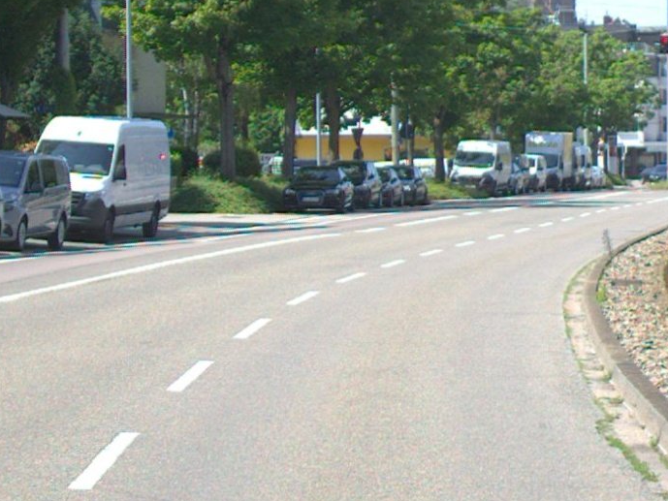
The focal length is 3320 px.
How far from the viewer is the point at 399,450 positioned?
56.3 feet

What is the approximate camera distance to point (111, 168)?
70938 mm

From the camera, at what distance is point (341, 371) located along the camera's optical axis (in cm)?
2309

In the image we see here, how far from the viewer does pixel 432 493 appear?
589 inches

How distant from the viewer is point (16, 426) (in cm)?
1825

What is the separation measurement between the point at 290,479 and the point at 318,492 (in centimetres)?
74

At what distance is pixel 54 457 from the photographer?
16402 millimetres

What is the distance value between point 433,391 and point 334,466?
4.94m

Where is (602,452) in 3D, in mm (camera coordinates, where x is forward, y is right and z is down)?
(17281, 1397, 1043)

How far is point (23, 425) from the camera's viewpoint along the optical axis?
1822 centimetres

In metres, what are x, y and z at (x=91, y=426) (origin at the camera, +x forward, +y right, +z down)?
(18.26, -1.33, 0.96)

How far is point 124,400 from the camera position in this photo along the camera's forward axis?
19883 mm

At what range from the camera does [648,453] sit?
17377mm

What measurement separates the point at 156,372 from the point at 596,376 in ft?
9.91

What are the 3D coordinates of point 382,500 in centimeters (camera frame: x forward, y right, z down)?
(1480, 22, 111)
